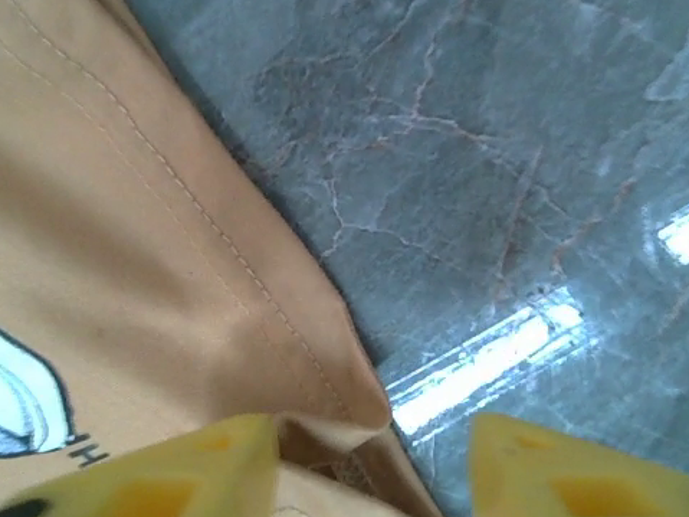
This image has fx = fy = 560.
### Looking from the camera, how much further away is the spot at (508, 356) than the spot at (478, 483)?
30 mm

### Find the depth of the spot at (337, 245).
113 mm

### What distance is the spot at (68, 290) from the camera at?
118 mm

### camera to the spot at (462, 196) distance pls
106 mm

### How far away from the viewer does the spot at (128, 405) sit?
129 mm

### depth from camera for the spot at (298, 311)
117 mm

